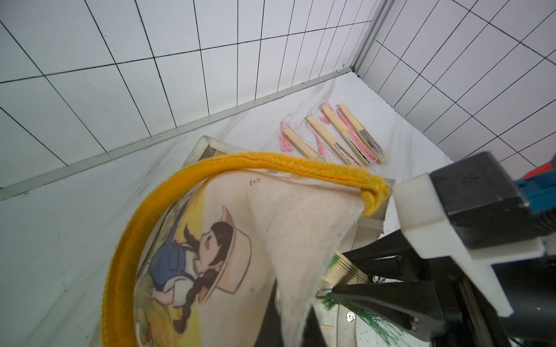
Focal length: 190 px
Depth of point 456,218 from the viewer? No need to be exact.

The z-distance from the camera to point 456,218 is 8 cm.

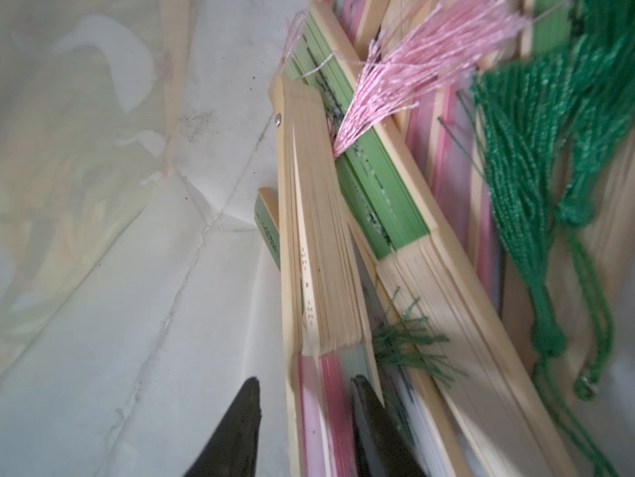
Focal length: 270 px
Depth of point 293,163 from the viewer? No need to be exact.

The z-distance from the camera to point 293,163 is 12 cm.

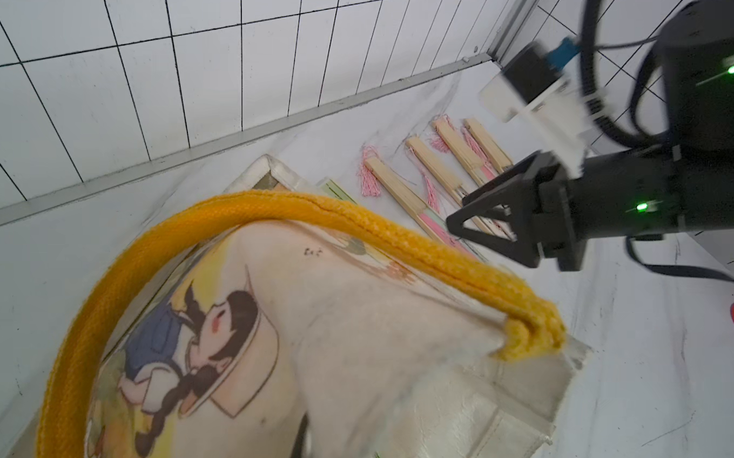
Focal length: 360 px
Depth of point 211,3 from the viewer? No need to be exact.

The z-distance from the camera to point 211,3 is 35 cm.

